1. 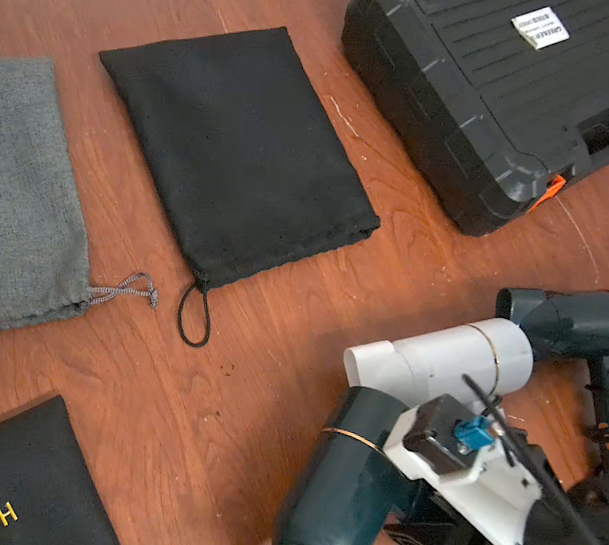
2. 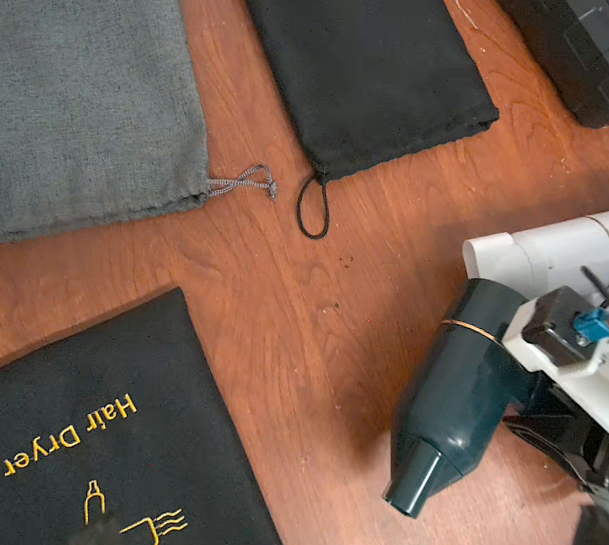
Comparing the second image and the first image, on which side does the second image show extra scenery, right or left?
left
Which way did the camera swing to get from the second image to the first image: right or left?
right
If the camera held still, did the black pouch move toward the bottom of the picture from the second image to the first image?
yes
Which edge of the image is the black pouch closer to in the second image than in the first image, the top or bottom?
top
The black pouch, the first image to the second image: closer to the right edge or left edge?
right edge
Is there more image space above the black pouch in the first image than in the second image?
yes
